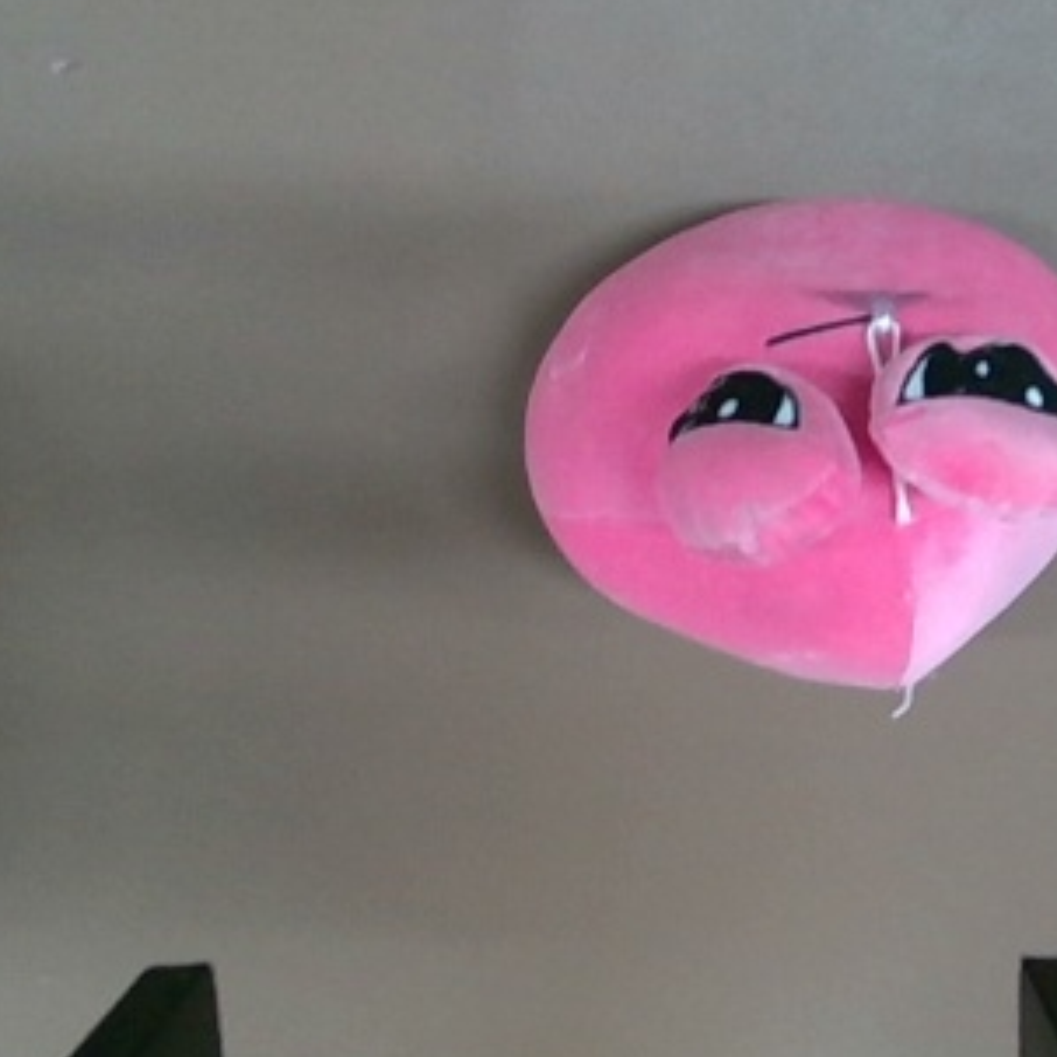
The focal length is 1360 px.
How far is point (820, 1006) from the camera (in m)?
0.580
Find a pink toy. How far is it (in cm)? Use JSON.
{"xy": [817, 428], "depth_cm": 32.7}
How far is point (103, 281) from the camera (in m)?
0.485
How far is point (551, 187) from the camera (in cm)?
48.0
